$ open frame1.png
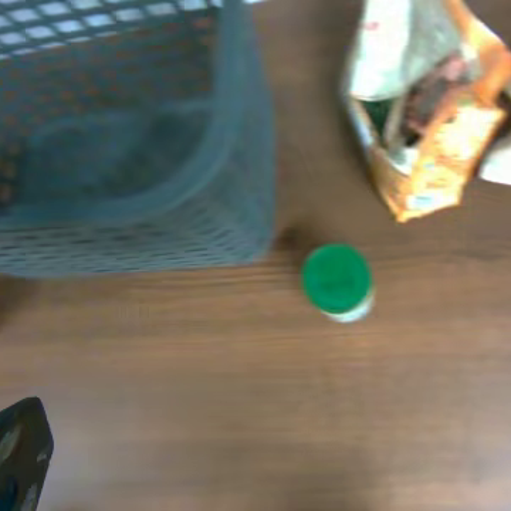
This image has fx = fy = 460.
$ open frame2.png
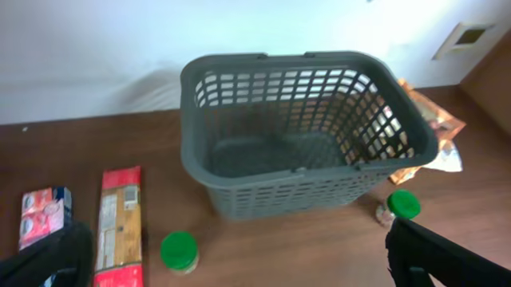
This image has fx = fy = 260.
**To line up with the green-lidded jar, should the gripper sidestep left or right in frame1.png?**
Right.

